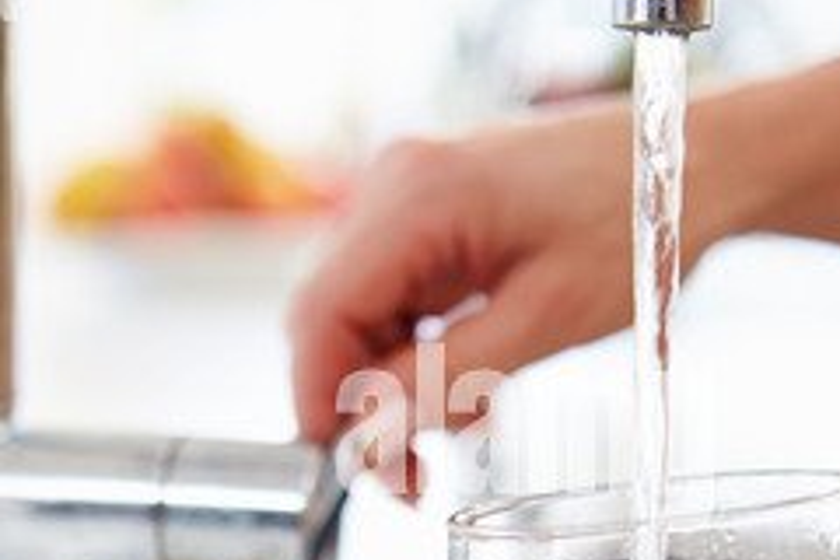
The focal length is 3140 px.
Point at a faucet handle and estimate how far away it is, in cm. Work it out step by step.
Position in the image: (250, 519)
Endpoints: (162, 509), (337, 533)
Apparent span = √((337 - 162)² + (533 - 509)²) = 177 px
Actual span ≈ 4.2 cm
Distance from the camera = focal length × actual span / apparent span = 3140 × 4.2 / 177 = 74.5 cm
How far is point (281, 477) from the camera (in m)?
0.751
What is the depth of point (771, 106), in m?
0.897
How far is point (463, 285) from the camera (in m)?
0.868
